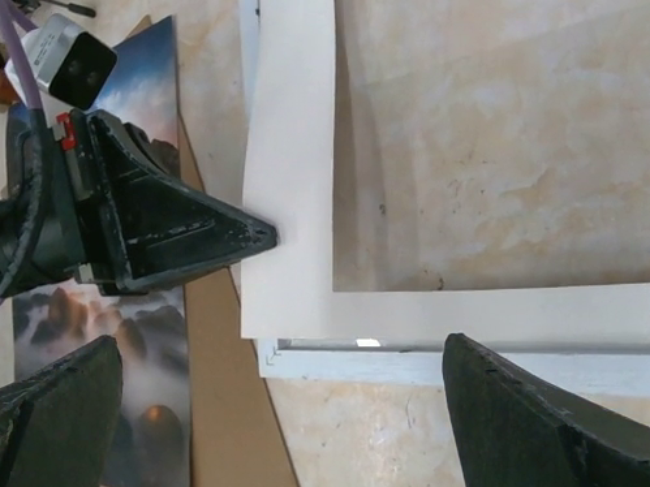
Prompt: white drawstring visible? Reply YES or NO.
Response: NO

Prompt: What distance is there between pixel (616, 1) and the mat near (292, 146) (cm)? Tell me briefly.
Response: It's about 17.2 cm.

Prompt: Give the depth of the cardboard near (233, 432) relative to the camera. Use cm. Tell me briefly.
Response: Looks like 40.0 cm.

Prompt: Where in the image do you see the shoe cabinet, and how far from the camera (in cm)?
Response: I'd need a view that shows the shoe cabinet, and this one doesn't.

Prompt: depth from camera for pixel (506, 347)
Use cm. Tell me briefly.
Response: That's 27.3 cm.

